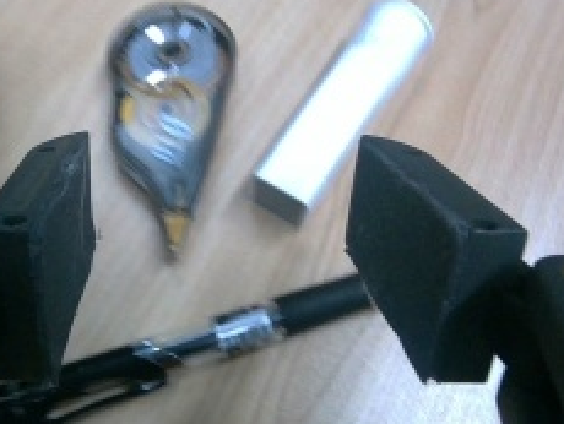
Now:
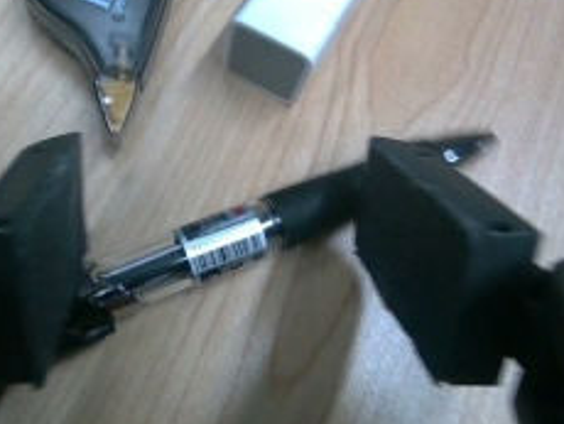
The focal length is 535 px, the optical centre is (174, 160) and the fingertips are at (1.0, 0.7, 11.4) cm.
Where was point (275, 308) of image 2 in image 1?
[281, 378]
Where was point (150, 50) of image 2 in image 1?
[198, 187]
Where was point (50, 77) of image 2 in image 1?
[129, 207]
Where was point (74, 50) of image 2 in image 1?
[146, 189]
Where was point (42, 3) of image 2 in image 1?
[125, 155]
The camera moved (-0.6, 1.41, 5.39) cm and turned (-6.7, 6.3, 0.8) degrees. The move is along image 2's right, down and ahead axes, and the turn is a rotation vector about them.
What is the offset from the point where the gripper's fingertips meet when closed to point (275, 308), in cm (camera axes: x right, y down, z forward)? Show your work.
Same point in image 1: (281, 378)
Lens distortion: small
With the camera's turn undone = (281, 378) rotated by (6.7, -6.3, -0.8) degrees = (220, 304)
Parallax in x = 220 − 275 = -55 px
Pixels from centre = 220 − 174 = 46 px
Depth = (focal length × move right − pixels from centre × move ahead) ÷ parallax = (535 × (-0.6) − 46 × 5.39) ÷ (-55) = (-321 − 247.94) ÷ (-55) = -568.94 ÷ (-55) = 10.3 cm
Right of the camera = (x − centre x) × depth ÷ focal length = (275 − 174) × 10.3 ÷ 535 = 1.9 cm
Down from the camera = (y − centre y) × depth ÷ focal length = (308 − 160) × 10.3 ÷ 535 = 2.8 cm
From the fingertips = (right, down, depth) − fingertips = (1.9, 2.8, 10.3) − (1.0, 0.7, 11.4) = (0.9, 2.1, -1.1) cm
Between the fingers? maybe
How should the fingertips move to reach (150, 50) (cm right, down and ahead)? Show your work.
Same point in image 1: (198, 187)
Lens distortion: small
With the camera's turn undone = (198, 187) rotated by (6.7, -6.3, -0.8) degrees = (139, 124)
Parallax in y = 124 − 50 = 74 px
Pixels from centre = 124 − 160 = -36 px
Depth = (focal length × move down − pixels from centre × move ahead) ÷ parallax = (535 × 1.41 − (-36) × 5.39) ÷ 74 = (754.35 − (-194.04)) ÷ 74 = 948.39 ÷ 74 = 12.8 cm
Right of the camera = (x − centre x) × depth ÷ focal length = (150 − 174) × 12.8 ÷ 535 = -0.6 cm
Down from the camera = (y − centre y) × depth ÷ focal length = (50 − 160) × 12.8 ÷ 535 = -2.6 cm
From the fingertips = (right, down, depth) − fingertips = (-0.6, -2.6, 12.8) − (1.0, 0.7, 11.4) = (-1.6, -3.3, 1.4) cm
Between the fingers? no
